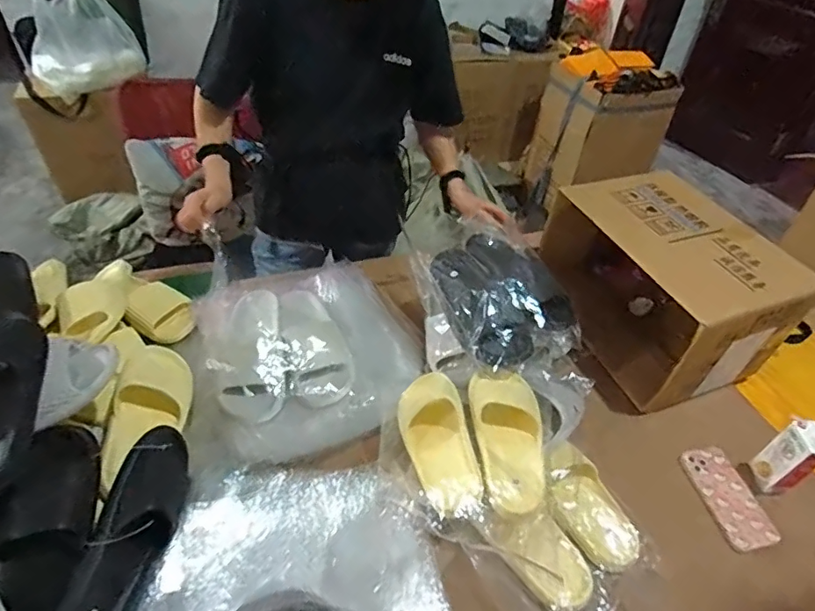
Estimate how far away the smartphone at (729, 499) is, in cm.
79.9
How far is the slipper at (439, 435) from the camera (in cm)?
78.9
